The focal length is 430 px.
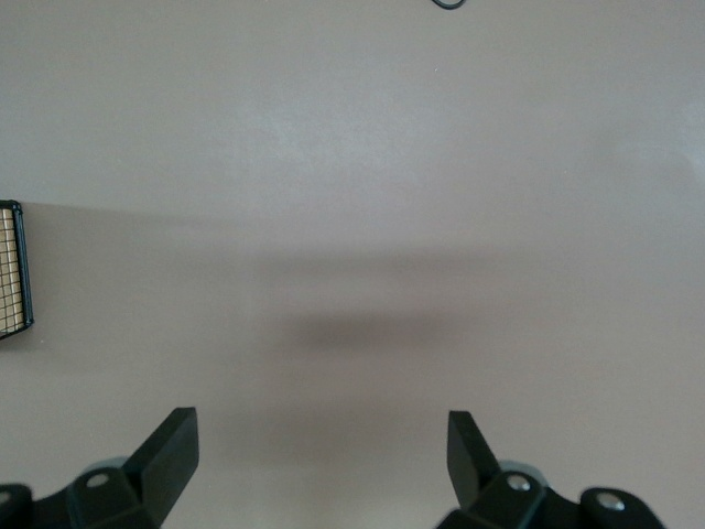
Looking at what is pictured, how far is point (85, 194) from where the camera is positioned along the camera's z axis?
50.8 centimetres

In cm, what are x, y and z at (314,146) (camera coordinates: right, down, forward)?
(-4.8, -14.2, 50.3)

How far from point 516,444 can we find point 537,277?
0.232 m

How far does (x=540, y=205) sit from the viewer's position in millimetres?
519

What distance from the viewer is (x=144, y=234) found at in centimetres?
51.8

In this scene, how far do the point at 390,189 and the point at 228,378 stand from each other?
0.318 metres

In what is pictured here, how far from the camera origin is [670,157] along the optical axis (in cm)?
51.2

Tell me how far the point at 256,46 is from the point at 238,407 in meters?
0.444

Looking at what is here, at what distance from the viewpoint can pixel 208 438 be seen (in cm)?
56.6

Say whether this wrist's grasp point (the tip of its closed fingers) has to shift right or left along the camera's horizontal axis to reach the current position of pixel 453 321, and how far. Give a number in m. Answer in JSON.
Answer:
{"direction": "right", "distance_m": 0.136}

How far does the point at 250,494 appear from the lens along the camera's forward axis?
1.908 feet

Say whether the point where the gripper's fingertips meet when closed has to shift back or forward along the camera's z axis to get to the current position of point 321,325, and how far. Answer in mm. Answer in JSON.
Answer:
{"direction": "forward", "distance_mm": 377}

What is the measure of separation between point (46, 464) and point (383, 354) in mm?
477

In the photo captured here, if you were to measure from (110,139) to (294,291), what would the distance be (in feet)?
0.922

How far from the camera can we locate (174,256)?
523 millimetres

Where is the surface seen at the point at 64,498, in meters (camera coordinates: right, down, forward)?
(-0.072, 0.058, 0.105)

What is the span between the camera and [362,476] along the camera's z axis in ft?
1.901

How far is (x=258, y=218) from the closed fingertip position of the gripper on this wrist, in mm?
386

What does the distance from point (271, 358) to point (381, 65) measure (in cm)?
38.1

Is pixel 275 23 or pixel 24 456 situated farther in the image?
pixel 24 456

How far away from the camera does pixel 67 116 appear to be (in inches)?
19.36

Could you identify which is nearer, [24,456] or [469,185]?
[469,185]

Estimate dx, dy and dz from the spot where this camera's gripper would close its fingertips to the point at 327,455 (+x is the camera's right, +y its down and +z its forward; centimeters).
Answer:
(-2.6, 19.6, 40.9)

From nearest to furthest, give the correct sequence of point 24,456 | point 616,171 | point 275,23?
point 275,23 < point 616,171 < point 24,456

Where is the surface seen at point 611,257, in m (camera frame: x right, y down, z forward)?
(0.323, -0.011, 0.532)

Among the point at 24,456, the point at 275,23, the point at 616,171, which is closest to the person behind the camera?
the point at 275,23

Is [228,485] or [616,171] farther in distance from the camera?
[228,485]
